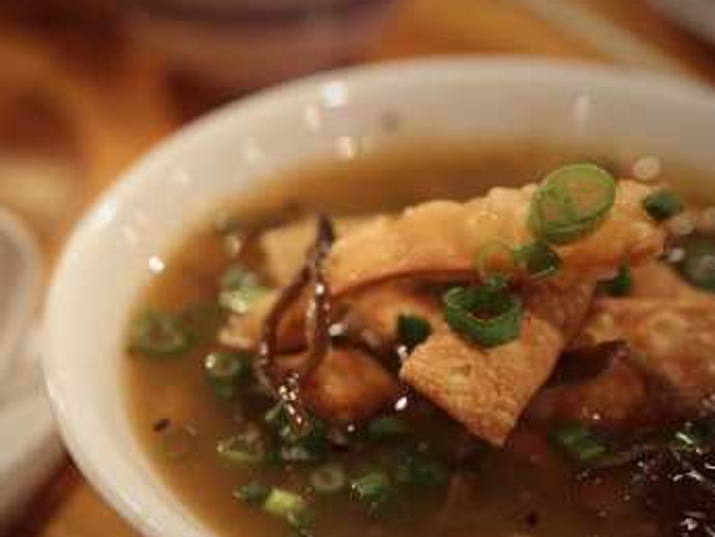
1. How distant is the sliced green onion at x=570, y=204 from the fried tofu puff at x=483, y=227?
1.8cm
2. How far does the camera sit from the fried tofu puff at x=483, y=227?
29.0cm
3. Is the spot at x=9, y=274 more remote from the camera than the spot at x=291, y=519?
yes
